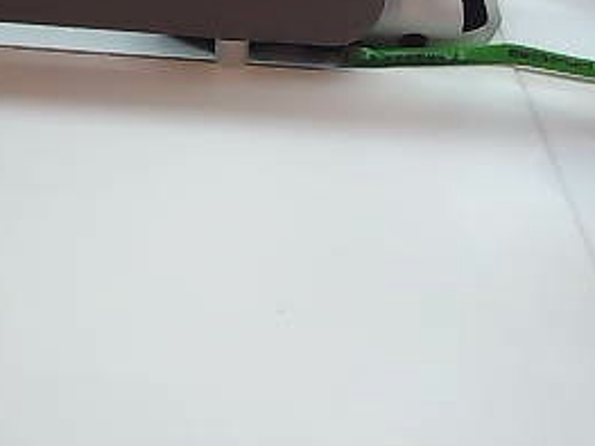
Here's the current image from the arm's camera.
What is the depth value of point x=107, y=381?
387 millimetres

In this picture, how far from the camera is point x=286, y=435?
367 millimetres

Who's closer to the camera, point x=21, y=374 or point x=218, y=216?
point x=21, y=374

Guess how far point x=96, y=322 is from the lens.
420 millimetres

